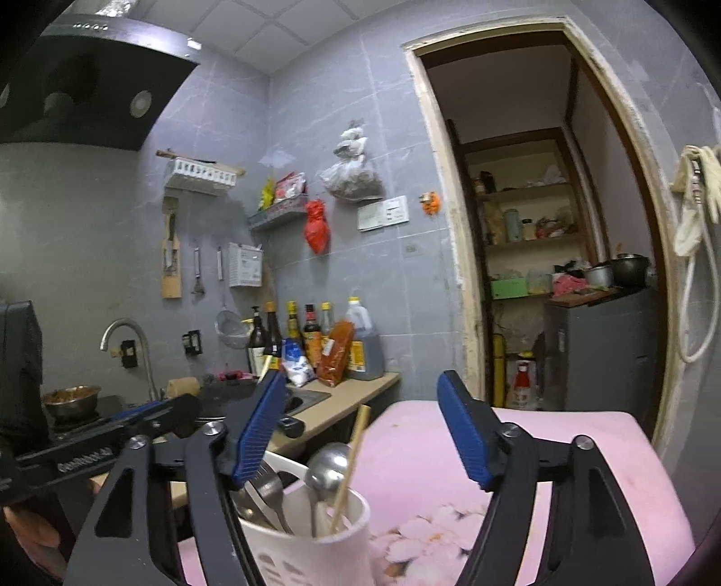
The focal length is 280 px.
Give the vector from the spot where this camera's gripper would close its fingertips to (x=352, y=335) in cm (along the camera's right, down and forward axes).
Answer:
(-1.7, 6.6, 69.2)

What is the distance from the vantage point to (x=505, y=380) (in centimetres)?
158.0

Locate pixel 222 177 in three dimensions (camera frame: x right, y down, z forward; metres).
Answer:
(-0.469, -0.427, 0.812)

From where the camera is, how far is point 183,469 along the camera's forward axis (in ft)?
0.204

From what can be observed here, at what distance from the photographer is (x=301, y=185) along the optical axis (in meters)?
0.988

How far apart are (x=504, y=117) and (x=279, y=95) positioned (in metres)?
1.618

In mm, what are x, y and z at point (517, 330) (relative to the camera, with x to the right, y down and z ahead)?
(1160, 212, 1769)

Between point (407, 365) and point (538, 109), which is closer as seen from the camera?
point (407, 365)

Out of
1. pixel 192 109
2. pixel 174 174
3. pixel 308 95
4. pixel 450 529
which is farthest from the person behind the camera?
pixel 308 95

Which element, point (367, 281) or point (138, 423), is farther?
point (367, 281)

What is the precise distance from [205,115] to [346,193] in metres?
0.749

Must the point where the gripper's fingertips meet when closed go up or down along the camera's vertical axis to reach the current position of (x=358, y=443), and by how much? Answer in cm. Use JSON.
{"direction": "down", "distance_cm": 4.6}

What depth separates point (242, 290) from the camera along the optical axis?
3.291ft

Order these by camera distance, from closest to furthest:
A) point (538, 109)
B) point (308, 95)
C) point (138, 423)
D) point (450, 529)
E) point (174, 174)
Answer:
1. point (138, 423)
2. point (450, 529)
3. point (174, 174)
4. point (308, 95)
5. point (538, 109)

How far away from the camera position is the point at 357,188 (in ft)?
2.673

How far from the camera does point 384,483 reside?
29.9cm

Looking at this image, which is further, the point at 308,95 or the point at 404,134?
the point at 308,95

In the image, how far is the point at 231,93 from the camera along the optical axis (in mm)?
943

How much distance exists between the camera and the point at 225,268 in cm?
94.2

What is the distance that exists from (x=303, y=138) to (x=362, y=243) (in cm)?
57.4

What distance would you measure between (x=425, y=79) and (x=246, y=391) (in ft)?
3.823

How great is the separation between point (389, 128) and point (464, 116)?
4.620ft

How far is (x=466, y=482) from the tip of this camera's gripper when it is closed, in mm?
267

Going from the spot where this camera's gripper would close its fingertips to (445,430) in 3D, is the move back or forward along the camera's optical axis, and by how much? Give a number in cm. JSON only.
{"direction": "forward", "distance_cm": 27.7}

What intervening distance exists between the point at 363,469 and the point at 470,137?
7.273 ft

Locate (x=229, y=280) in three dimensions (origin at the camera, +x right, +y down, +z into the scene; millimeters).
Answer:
(-473, -77, 948)

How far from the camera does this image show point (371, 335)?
0.822 m
